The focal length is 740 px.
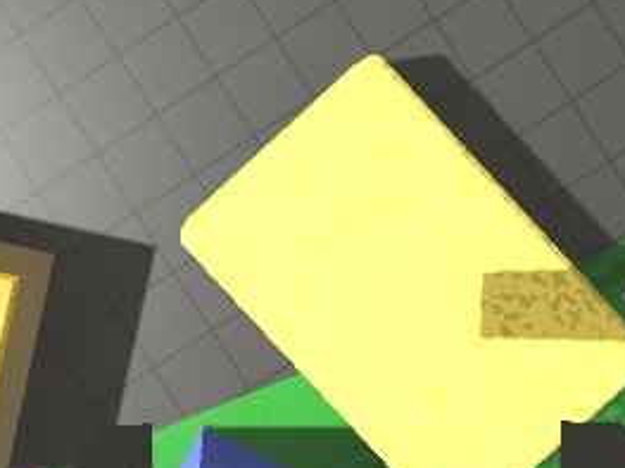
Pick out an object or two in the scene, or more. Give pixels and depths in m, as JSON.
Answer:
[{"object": "sponge", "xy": [414, 293], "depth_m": 0.198}]

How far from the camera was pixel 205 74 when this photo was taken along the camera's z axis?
212 millimetres

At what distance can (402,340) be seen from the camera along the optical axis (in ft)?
0.653

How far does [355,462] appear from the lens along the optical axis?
232 mm

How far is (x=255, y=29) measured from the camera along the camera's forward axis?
212 mm

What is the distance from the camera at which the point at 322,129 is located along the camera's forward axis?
7.46 inches
